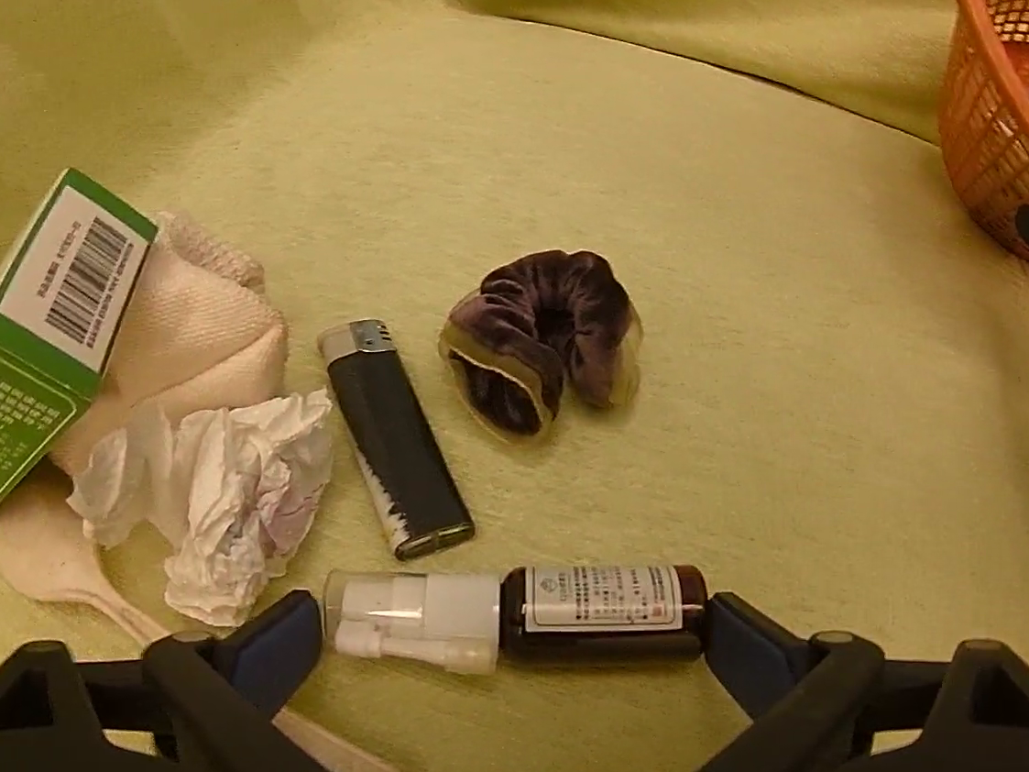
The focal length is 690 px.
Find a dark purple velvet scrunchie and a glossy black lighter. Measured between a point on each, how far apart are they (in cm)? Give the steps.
Dark purple velvet scrunchie: pixel (546, 352), depth ~ 18.0 cm
Glossy black lighter: pixel (395, 439), depth ~ 18.2 cm
Offset across the image ~ 4.6 cm
Depth offset = 18.2 - 18.0 = 0.2 cm
Distance = sqrt(offset across the image**2 + depth offset**2) = sqrt(4.6**2 + 0.2**2) = 4.6 cm
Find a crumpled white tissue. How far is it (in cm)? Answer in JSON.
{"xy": [230, 494], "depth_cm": 13.6}
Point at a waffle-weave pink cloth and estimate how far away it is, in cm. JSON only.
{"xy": [202, 338], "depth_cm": 15.0}
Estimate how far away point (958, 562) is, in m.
0.183
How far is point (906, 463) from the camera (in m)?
0.204
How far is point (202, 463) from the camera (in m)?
0.137
